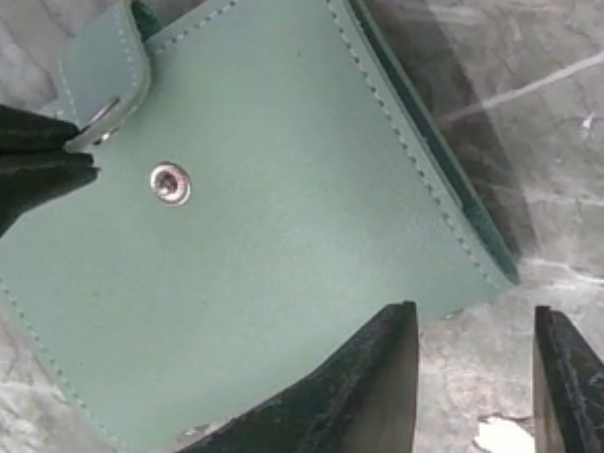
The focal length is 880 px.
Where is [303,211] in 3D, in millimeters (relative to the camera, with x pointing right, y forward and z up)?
(1, 183, 3)

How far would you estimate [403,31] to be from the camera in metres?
0.18

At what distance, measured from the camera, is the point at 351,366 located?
0.11 m

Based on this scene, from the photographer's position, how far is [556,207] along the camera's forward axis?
0.17 m

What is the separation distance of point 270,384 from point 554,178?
78mm

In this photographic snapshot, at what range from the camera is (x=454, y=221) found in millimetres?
173

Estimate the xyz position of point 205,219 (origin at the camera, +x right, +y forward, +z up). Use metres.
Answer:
(-0.019, 0.191, 0.001)

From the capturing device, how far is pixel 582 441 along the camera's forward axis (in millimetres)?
84

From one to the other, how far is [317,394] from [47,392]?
0.519ft

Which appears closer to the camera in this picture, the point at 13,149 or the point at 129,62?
the point at 13,149

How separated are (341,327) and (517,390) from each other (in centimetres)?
4.2

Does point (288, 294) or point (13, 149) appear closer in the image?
point (13, 149)

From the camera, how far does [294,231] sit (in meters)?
0.19

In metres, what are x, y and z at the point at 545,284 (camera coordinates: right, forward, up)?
(0.051, 0.181, -0.012)

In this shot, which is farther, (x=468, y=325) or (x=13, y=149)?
(x=468, y=325)

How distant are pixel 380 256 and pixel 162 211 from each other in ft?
0.15

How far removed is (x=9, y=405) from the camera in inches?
9.95

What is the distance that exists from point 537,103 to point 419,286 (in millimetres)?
45

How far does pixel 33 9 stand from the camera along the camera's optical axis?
8.24 inches

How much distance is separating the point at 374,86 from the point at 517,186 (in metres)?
0.04

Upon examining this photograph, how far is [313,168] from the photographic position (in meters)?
0.18
